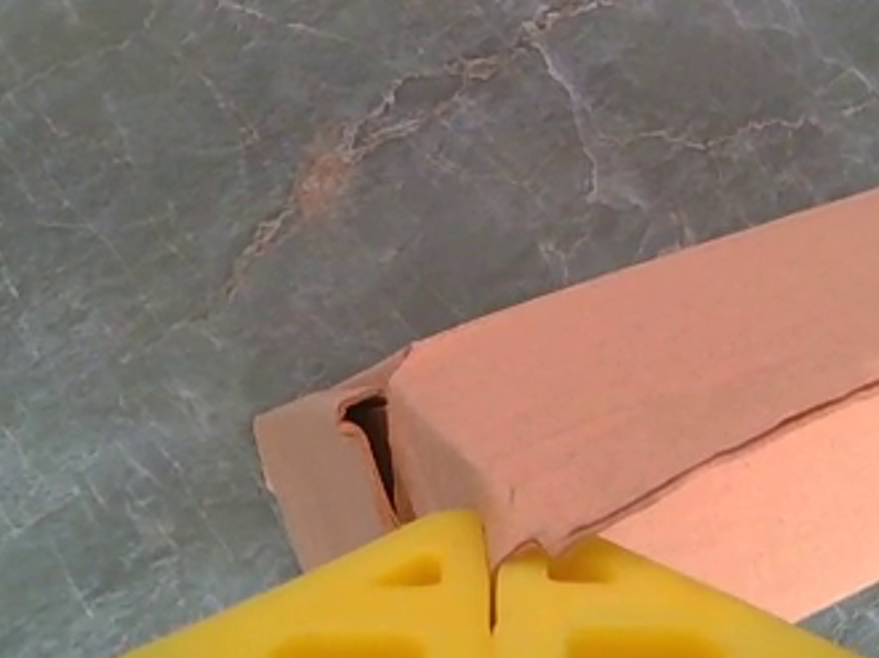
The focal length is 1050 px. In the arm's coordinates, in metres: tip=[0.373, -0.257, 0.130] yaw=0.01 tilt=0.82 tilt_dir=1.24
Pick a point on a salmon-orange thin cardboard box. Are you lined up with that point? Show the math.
Salmon-orange thin cardboard box: pixel (795, 406)
Going straight down, the gripper lands at: (300, 547)
Gap right in the picture ≈ 0.025 m
Gap up in the picture ≈ 0.014 m
Picture right, in the arm's axes = (cos(yaw), sin(yaw)) = (cos(0.01), sin(0.01)) = (1.000, 0.010)
Picture up, in the arm's axes = (-sin(yaw), cos(yaw)) = (-0.010, 1.000)
Move = gap right × picture right + gap up × picture up = 0.025 × (1.000, 0.010) + 0.014 × (-0.010, 1.000) = (0.025, 0.014) m
Goal = tip + move = (0.373, -0.257) + (0.025, 0.014) = (0.398, -0.243) m
Length of the move = √(0.025² + 0.014²) = 0.029 m
Lined up (within 0.02 m)? 0.029 ≥ 0.02, so no
